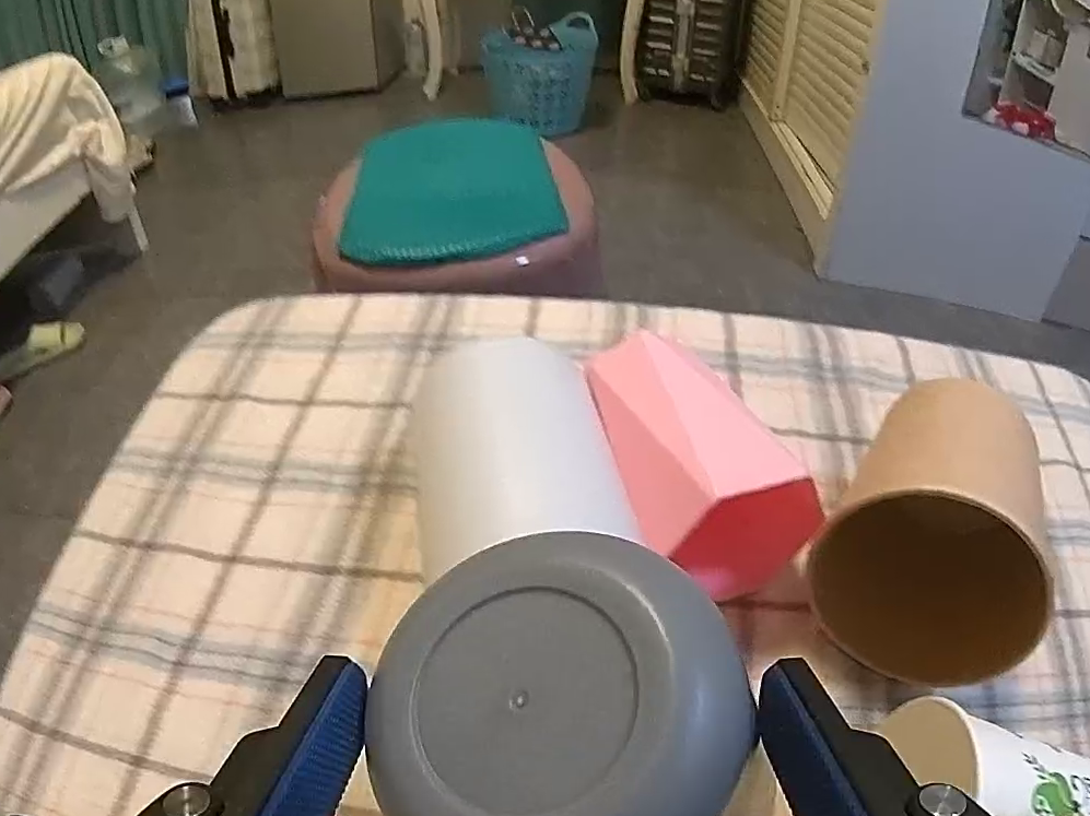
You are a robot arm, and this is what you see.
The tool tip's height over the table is 0.091 metres.
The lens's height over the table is 0.214 metres.
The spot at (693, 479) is 0.058 metres above the table.
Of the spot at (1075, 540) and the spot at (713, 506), the spot at (1075, 540) is lower.
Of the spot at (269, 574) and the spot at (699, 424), the spot at (269, 574) is lower.
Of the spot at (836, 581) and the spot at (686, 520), the spot at (686, 520) is higher.
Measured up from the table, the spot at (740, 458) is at 0.060 metres.
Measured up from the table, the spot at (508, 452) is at 0.066 metres.
